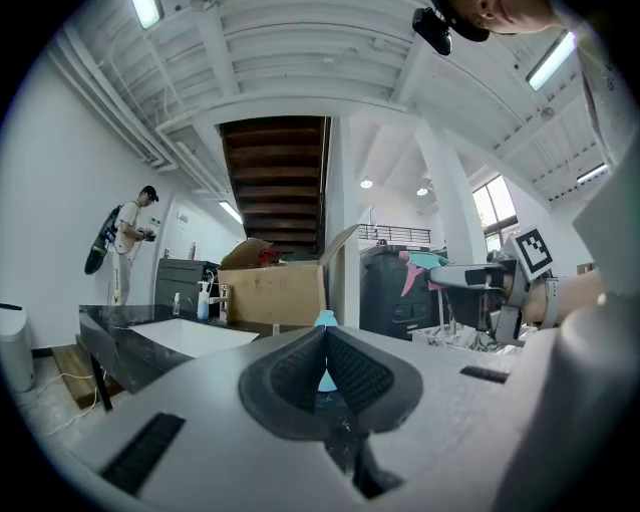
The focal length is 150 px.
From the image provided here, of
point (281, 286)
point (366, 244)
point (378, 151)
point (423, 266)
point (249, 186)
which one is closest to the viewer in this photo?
point (423, 266)

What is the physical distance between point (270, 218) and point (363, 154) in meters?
2.978

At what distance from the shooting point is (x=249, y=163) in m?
1.725

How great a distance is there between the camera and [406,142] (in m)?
2.765

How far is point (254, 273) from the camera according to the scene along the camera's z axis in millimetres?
663

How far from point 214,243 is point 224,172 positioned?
1947mm

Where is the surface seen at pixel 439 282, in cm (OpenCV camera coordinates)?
(16.4, 3.7, 17.4)

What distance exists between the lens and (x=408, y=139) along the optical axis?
265.8 cm

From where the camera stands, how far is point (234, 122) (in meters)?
1.348

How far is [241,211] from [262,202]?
359 mm

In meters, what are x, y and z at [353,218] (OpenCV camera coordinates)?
(0.228, -0.256, 0.995)

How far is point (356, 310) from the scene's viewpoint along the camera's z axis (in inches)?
34.61

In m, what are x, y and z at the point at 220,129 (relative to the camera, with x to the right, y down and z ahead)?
(-1.187, -1.496, 1.280)

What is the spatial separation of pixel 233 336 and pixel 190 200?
3230mm

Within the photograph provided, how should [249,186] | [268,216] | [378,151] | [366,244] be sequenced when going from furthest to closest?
[366,244] > [378,151] > [268,216] > [249,186]

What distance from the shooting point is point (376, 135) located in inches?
109.08

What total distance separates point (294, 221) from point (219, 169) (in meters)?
1.614

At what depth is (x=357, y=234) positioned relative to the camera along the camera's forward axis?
3.217 ft

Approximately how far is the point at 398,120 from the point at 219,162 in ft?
7.699

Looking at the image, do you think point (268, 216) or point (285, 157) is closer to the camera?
point (285, 157)

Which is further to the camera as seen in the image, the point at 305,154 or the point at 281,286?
the point at 305,154

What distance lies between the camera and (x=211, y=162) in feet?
6.241

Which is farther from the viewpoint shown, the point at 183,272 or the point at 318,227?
the point at 318,227
